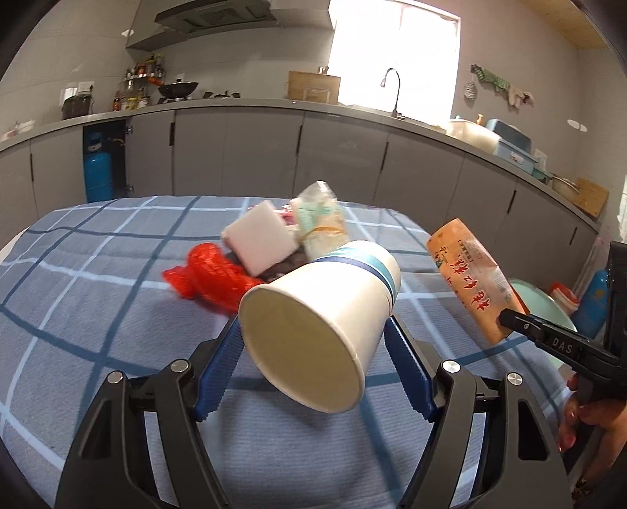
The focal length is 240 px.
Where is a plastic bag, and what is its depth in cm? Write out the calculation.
Position in the image: (316, 209)
Opposite edges: (299, 226), (342, 211)
Apparent span = sqrt((342 - 299)**2 + (226 - 211)**2) = 46 px
Actual span ~ 4.7 cm
Depth = focal length * actual span / apparent span = 240 * 4.7 / 46 = 24.5 cm
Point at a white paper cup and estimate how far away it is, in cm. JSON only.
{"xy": [318, 318], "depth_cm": 8.0}
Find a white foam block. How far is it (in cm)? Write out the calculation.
Position in the image: (260, 237)
Opposite edges: (243, 215), (276, 263)
Apparent span = sqrt((276 - 243)**2 + (263 - 215)**2) = 58 px
Actual span ~ 5.7 cm
Depth = focal length * actual span / apparent span = 240 * 5.7 / 58 = 23.6 cm
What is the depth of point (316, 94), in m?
1.323
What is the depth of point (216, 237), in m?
0.317
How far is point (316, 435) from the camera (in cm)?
12.4
